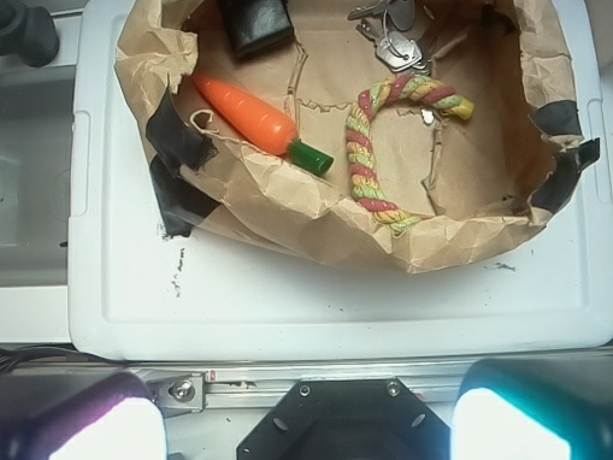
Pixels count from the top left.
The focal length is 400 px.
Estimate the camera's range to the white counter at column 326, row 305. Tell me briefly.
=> Roughly 10.7 inches.
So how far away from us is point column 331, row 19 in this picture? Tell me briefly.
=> About 11.5 inches from the camera.
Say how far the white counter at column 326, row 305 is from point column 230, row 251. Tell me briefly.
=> roughly 3.0 inches
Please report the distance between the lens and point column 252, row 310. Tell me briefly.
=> Depth: 10.7 inches.
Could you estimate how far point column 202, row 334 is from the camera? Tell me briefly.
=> Its depth is about 10.5 inches.
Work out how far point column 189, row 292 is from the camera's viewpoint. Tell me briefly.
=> Roughly 10.7 inches.
